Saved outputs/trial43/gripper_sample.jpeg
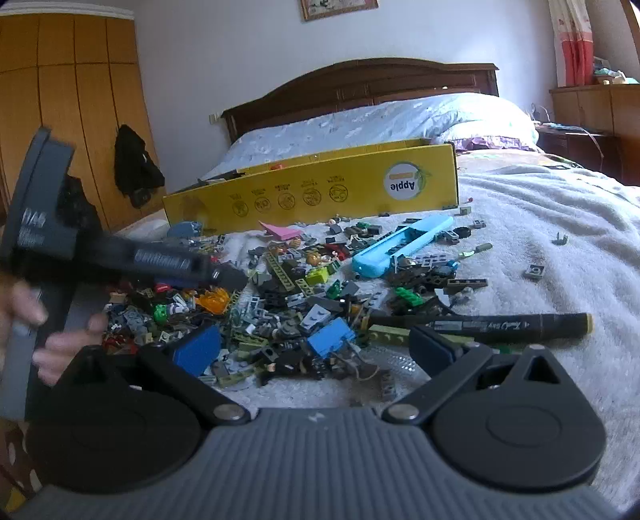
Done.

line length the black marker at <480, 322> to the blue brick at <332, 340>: 9 cm
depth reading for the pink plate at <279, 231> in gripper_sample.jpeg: 40 cm
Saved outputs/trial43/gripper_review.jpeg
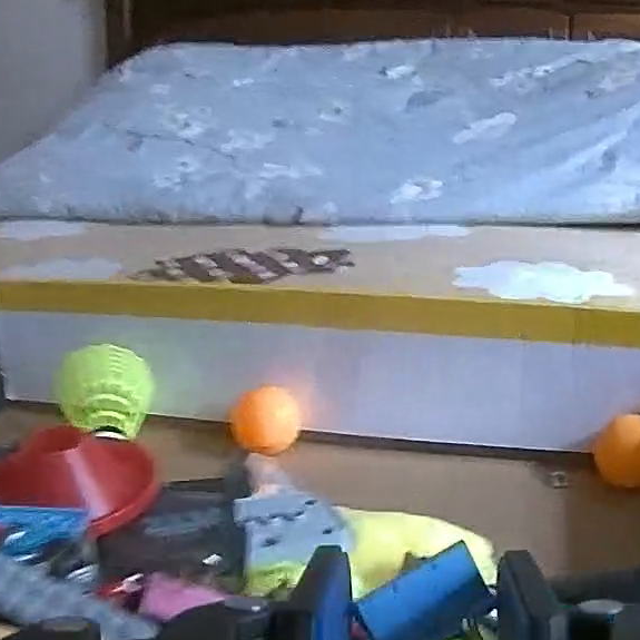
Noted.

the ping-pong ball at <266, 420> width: 4 cm
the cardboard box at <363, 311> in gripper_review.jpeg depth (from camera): 48 cm
